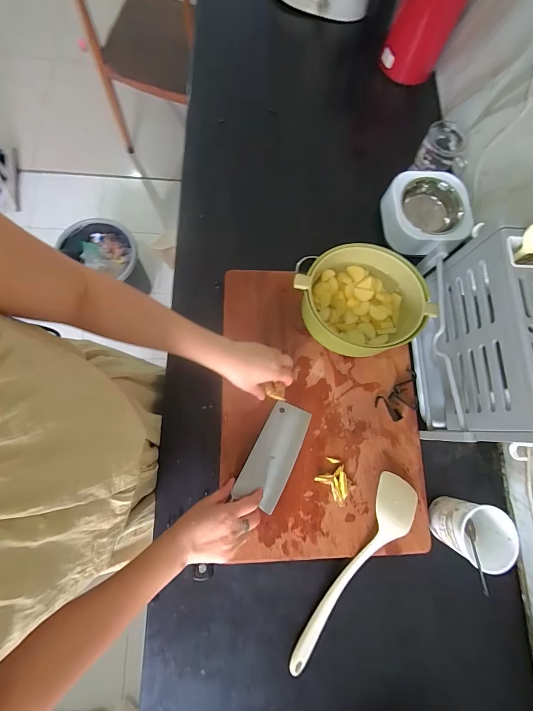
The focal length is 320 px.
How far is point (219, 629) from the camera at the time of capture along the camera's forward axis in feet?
1.615

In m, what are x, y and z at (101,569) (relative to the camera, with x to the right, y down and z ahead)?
(-0.171, 0.223, 0.344)

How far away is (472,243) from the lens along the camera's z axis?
49.2cm

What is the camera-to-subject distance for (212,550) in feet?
1.395

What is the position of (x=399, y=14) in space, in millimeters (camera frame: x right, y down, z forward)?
(297, -756, 678)

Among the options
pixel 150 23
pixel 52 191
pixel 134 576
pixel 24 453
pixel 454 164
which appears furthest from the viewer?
pixel 52 191

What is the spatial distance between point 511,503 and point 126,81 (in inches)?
64.80

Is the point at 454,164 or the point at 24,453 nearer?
the point at 24,453

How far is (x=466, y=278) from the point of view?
1.672 ft

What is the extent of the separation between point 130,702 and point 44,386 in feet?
4.392

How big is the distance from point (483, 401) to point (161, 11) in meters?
1.471

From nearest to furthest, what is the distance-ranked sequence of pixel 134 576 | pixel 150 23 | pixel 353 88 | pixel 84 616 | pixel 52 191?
1. pixel 84 616
2. pixel 134 576
3. pixel 353 88
4. pixel 150 23
5. pixel 52 191

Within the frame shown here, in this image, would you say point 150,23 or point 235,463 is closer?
point 235,463

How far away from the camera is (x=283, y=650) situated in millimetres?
487

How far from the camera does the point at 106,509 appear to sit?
11.54 inches

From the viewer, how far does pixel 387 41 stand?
72.6 cm

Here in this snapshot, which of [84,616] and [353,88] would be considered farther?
[353,88]

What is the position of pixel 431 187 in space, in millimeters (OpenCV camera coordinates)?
(331, -337, 617)

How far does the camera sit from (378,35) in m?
0.744

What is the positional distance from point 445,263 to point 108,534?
0.632 metres

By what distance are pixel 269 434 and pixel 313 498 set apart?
0.427ft

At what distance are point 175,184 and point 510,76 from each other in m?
1.264

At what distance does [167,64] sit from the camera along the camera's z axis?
1.124m
